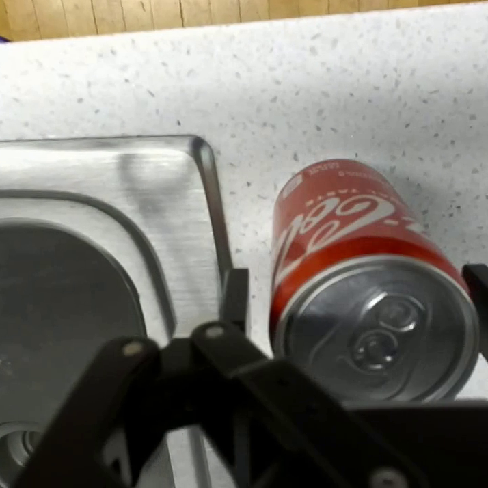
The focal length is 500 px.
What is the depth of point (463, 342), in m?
0.138
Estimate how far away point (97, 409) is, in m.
0.093
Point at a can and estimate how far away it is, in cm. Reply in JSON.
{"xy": [372, 316], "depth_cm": 13.5}
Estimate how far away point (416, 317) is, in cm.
13.6
